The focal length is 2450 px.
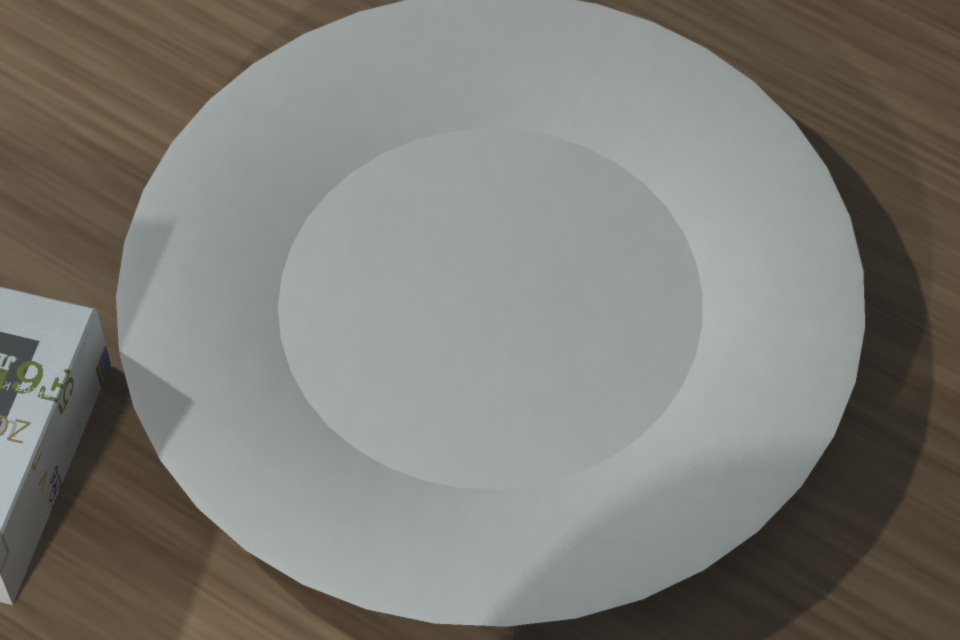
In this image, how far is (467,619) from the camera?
0.719m

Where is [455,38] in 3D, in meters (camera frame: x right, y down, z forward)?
(-0.008, -0.096, 0.835)

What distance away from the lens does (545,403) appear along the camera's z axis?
76.9cm

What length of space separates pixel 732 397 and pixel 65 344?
20.6 cm

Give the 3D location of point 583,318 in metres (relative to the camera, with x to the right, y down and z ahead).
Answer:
(0.033, 0.000, 0.785)

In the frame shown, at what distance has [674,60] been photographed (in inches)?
32.57

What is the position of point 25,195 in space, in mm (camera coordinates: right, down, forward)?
(-152, -42, 817)

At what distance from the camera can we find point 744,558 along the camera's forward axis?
74.5cm

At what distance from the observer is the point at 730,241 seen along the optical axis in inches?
31.31

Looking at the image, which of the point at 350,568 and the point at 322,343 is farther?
the point at 322,343

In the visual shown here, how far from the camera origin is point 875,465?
0.761 metres

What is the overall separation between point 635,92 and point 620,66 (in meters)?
0.011

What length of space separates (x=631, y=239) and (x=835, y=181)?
0.074m

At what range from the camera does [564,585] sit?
726mm

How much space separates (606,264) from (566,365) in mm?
40

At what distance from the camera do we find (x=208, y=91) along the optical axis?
0.839 m

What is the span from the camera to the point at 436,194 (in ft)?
2.660

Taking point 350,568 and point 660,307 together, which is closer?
point 350,568

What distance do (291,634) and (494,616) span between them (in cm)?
6.2

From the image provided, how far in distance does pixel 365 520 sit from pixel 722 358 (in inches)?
4.95

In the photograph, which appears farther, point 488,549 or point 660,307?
point 660,307
